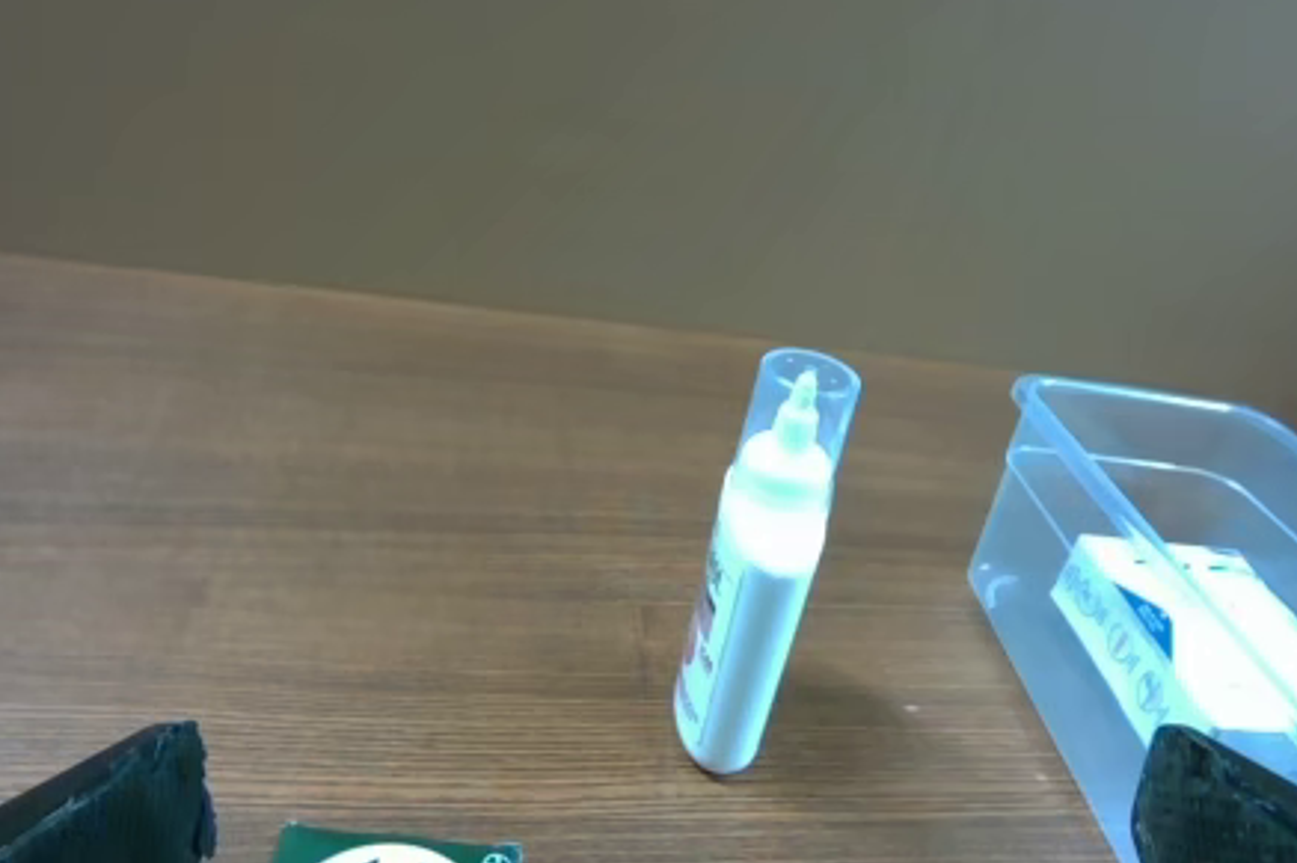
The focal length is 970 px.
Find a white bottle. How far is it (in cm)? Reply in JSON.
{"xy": [779, 484], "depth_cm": 27.5}
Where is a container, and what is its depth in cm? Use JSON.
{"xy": [1188, 514], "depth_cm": 42.2}
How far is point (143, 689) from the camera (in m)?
0.300
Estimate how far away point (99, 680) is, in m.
0.299
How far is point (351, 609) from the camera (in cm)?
34.9
